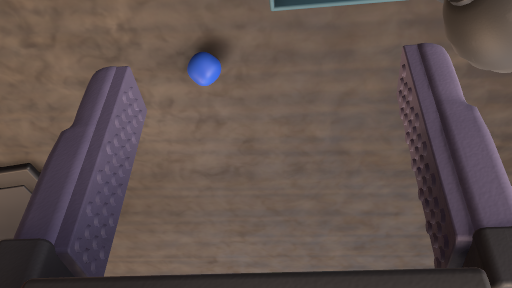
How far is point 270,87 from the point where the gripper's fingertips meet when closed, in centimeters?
51.2

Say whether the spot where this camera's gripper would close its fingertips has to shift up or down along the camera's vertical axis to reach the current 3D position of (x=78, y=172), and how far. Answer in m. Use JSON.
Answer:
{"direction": "down", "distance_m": 0.023}

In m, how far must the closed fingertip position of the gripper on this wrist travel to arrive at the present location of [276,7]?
0.384

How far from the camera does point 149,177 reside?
792 millimetres

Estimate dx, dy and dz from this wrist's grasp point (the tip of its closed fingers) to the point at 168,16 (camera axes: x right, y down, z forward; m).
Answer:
(-0.104, -0.131, 0.434)

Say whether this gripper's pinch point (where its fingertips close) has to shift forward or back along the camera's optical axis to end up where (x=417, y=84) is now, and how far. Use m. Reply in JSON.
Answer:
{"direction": "back", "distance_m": 0.020}

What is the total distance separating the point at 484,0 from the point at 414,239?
0.737 meters

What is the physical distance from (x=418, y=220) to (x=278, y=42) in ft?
1.488

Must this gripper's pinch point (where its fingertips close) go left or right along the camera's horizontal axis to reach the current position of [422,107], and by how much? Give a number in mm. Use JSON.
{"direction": "right", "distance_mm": 33}

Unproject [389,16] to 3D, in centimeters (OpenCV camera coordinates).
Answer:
(15.2, -14.5, 55.2)

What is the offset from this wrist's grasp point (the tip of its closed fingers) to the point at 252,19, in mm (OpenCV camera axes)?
(-7, -127, 433)

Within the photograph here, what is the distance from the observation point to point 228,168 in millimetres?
767

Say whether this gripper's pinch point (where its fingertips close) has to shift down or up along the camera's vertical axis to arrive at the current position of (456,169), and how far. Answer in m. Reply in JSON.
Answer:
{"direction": "down", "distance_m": 0.022}

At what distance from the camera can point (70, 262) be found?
93 mm

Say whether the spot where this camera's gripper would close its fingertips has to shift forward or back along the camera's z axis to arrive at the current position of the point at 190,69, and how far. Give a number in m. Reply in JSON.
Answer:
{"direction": "forward", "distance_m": 0.451}

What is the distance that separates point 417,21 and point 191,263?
0.672 metres

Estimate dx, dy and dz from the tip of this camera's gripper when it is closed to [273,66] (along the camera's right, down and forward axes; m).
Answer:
(0.020, -0.081, 0.483)

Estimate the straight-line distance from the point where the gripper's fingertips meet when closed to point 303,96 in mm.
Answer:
524

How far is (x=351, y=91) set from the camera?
2.093 feet

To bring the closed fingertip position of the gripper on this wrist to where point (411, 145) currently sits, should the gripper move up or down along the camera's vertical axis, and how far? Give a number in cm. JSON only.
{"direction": "down", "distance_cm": 1.8}
